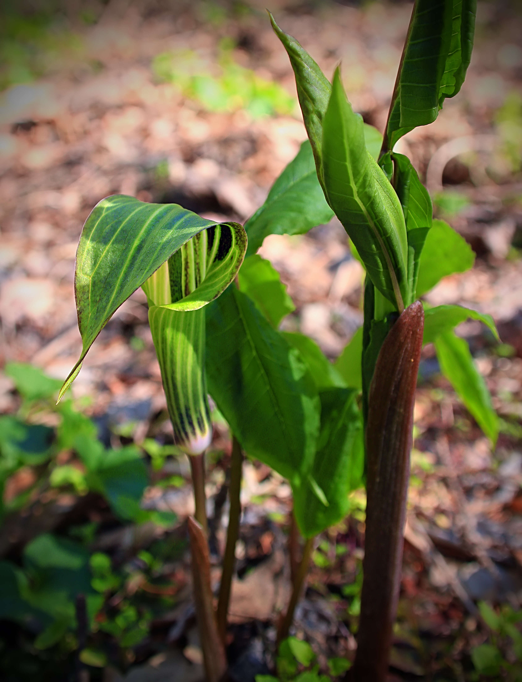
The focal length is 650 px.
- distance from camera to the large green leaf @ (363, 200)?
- 15.6 centimeters.
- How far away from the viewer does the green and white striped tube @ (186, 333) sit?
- 19.1 centimeters, roughly.
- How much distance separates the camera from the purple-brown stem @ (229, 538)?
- Somewhere near 23.5 centimeters.
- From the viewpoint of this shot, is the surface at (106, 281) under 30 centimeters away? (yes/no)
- yes
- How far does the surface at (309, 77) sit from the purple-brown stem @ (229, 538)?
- That's roughly 16.0 centimeters.
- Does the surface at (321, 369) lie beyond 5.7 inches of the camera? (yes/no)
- yes
